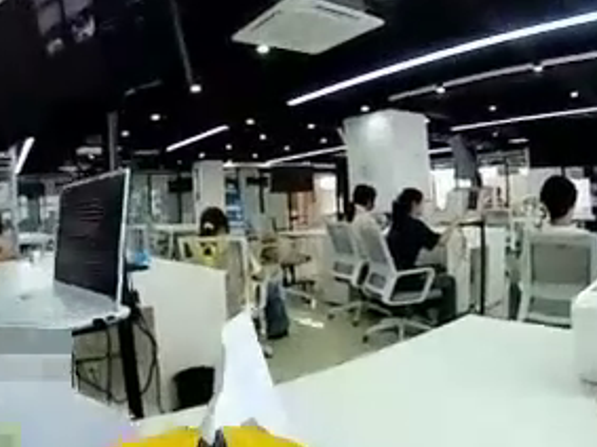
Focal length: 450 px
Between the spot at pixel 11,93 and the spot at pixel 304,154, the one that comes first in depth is the spot at pixel 11,93.
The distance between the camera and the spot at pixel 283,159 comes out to 5.5 m.
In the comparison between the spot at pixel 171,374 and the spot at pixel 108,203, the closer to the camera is the spot at pixel 108,203.
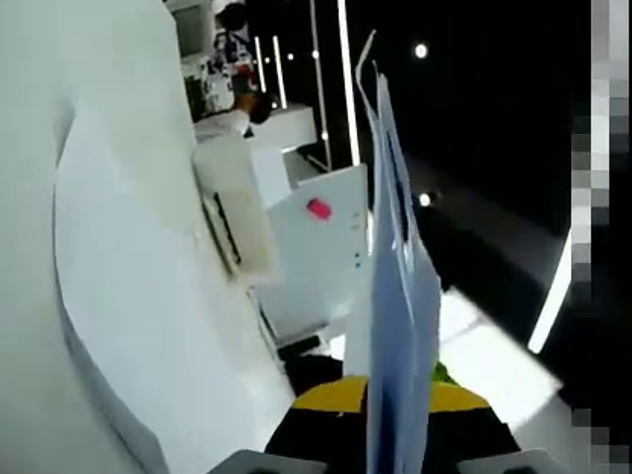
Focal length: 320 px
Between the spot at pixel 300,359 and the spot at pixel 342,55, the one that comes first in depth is the spot at pixel 300,359.
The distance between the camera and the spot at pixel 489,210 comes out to 2.6 m.
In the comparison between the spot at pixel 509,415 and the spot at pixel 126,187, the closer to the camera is the spot at pixel 126,187.
